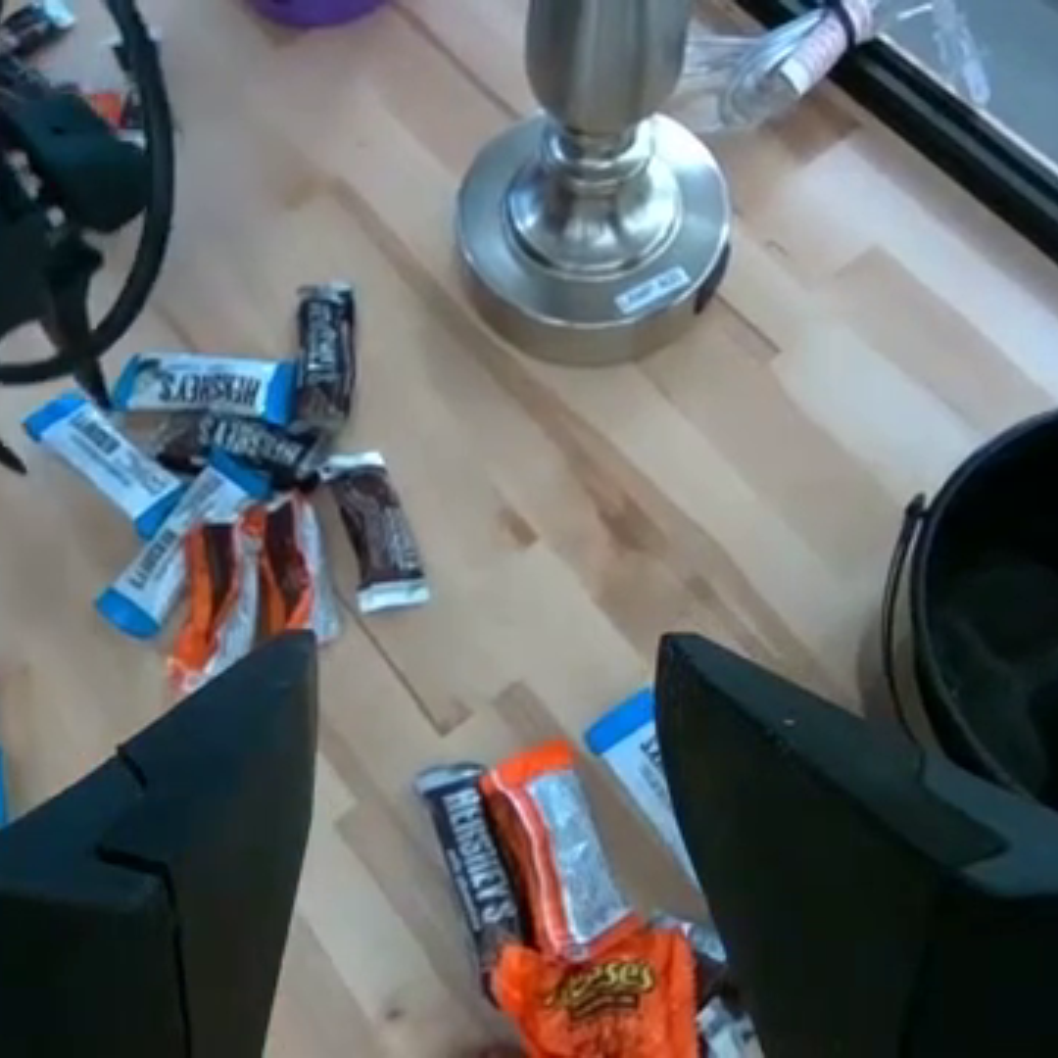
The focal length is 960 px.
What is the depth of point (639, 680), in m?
0.41
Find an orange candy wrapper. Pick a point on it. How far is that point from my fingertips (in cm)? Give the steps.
Where the fingertips would meet: pixel (517, 687), depth ≈ 10.9 cm
Orange candy wrapper: pixel (598, 1009), depth ≈ 34.4 cm
Forward = object depth - fingertip depth = 34.4 - 10.9 = 23.5 cm
Right of the fingertips ≈ 5.2 cm
Down from the fingertips ≈ 15.7 cm
Total distance = sqrt(forward^2 + right^2 + down^2) = sqrt(23.5^2 + 5.2^2 + 15.7^2) = 28.7 cm
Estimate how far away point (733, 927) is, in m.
0.09
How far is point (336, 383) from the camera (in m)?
0.45
